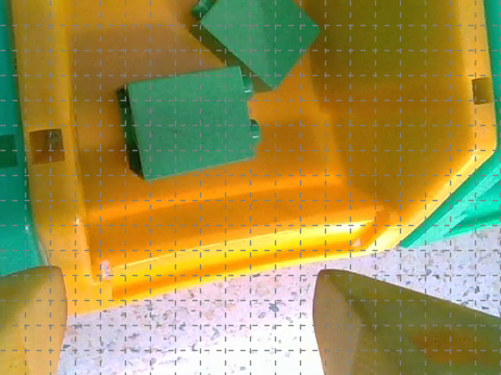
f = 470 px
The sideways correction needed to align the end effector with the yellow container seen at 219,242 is 0.4 in to the right.
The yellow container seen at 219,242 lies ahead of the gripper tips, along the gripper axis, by 1.8 in.
